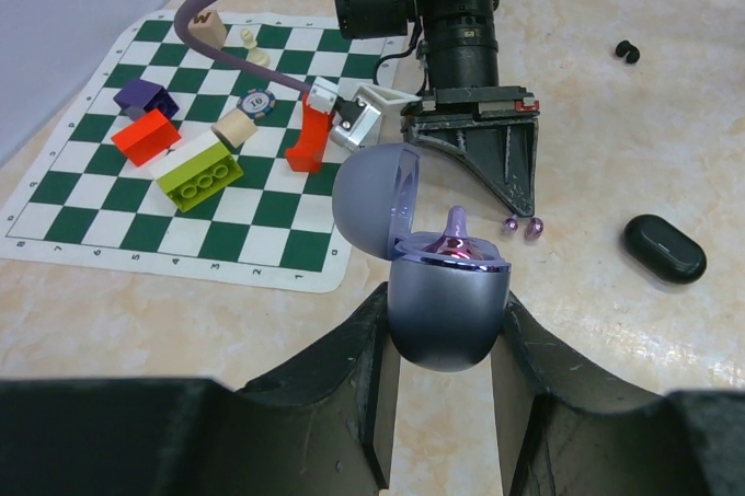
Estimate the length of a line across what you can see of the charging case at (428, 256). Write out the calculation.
Physical size ≈ 5.3 cm
Opposite edges: (375, 146), (480, 361)
Size in pixels = √((480 − 375)² + (361 − 146)²) = 239 px
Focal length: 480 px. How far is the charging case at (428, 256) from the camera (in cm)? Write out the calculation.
Depth = focal length × physical size ÷ size in pixels = 480 × 5.3 ÷ 239 = 10.6 cm
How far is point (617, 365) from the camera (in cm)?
34.6
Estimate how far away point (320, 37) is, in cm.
53.0
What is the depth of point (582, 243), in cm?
39.5
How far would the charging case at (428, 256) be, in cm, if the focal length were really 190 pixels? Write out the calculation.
Depth = focal length × physical size ÷ size in pixels = 190 × 5.3 ÷ 239 = 4.2 cm
